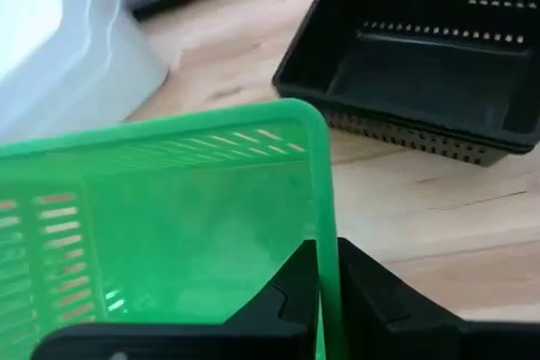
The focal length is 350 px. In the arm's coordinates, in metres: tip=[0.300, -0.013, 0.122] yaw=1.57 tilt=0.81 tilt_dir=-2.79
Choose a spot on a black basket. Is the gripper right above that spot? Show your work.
Black basket: at (428, 74)
Going straight down, the gripper lands at: (376, 298)
Offset right in the image ≈ 0.056 m
Offset up in the image ≈ 0.169 m
Image right, in the arm's axes = (cos(yaw), sin(yaw)) = (cos(1.57), sin(1.57)) = (0.001, 1.000)
Image up, in the arm's axes = (-sin(yaw), cos(yaw)) = (-1.000, 0.001)
Move = offset right · image right + offset up · image up = 0.056 · (0.001, 1.000) + 0.169 · (-1.000, 0.001) = (-0.169, 0.056) m
New position = tip + move = (0.300, -0.013) + (-0.169, 0.056) = (0.131, 0.043) m
Length of the move = √((-0.169)² + 0.056²) = 0.178 m
Lined up (within 0.02 m)? 0.178 ≥ 0.02, so no
